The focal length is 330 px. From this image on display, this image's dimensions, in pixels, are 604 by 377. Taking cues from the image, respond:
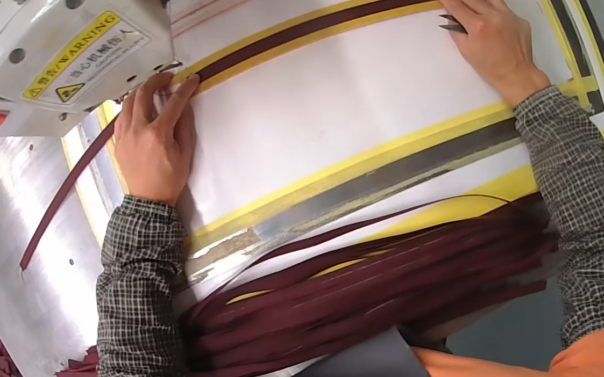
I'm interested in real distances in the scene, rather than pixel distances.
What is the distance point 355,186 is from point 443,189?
0.111 meters

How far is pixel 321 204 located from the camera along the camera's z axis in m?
0.380

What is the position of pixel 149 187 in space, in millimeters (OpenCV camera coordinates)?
(-165, -7, 331)

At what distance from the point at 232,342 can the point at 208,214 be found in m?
0.156

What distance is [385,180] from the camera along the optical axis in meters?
0.377

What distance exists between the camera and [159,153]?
32.0 centimetres

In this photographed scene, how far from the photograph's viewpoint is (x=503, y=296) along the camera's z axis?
382mm

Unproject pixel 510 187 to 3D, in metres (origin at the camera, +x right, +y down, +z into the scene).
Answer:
(0.270, -0.010, 0.371)

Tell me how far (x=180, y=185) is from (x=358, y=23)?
274 mm

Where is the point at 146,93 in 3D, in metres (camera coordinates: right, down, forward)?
(-0.174, -0.109, 0.324)

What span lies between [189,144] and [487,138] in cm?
36.2

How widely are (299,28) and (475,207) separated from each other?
12.15 inches

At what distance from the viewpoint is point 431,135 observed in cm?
36.7

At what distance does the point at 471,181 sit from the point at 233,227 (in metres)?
0.303

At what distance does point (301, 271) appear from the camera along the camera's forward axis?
0.378 metres

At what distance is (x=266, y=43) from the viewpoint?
0.359m

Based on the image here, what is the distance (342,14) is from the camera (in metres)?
0.353

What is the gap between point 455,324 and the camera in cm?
38.6
